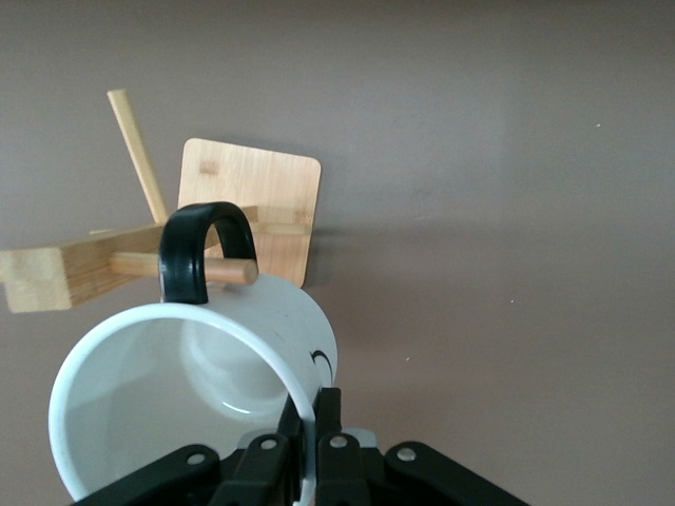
Measured from the camera, the peg at (231, 271) is 15.0 cm away.
The distance of the spot at pixel (196, 425) from the peg at (231, 271) is about 8.6 cm.
The spot at pixel (130, 322) and the spot at pixel (39, 131) are 49.0 cm apart.
Relative to the camera, the spot at pixel (130, 322) sits at a depth of 12.7 cm.
The camera sees the spot at pixel (39, 131) at a depth of 48.1 cm.
The z-distance from the camera to the spot at pixel (394, 312) is 50.8 cm.
By my estimate, the spot at pixel (290, 436) is 12.6 cm from the camera.
The photo places the spot at pixel (196, 425) at a depth of 18.7 cm.
